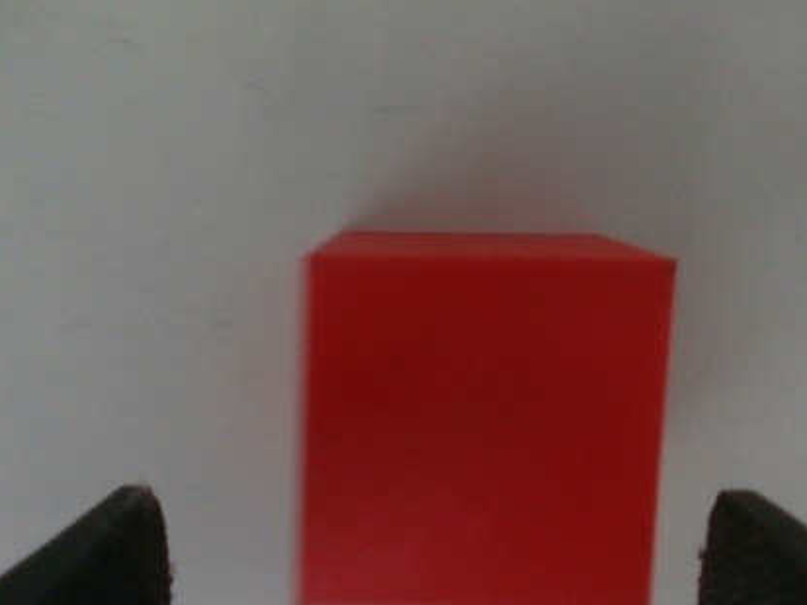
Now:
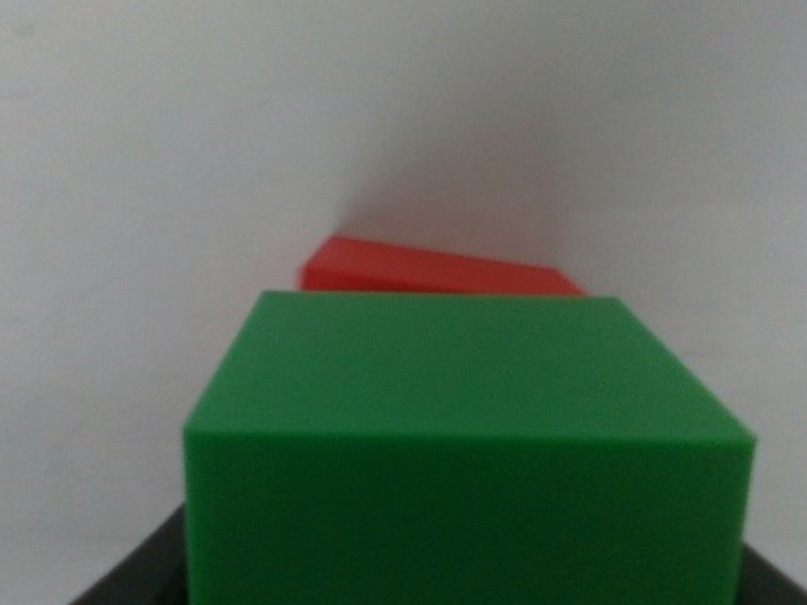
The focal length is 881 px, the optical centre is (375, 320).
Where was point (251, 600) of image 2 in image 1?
moved
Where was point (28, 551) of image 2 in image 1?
out of view
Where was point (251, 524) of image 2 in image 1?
moved
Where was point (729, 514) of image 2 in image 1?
on the gripper
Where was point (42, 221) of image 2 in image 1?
out of view
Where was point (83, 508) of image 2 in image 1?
out of view
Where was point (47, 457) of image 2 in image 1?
out of view
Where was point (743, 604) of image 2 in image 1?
on the gripper
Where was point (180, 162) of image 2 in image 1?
out of view
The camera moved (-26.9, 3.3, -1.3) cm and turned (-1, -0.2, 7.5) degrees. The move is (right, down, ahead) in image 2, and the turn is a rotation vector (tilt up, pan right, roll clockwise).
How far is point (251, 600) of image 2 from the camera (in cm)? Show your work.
Same point in image 1: it moved, so can't triangulate
Depth ≈ 8.3 cm
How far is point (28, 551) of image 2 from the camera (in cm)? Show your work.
Same point in image 1: out of view, so can't triangulate
Depth ≈ 19.6 cm
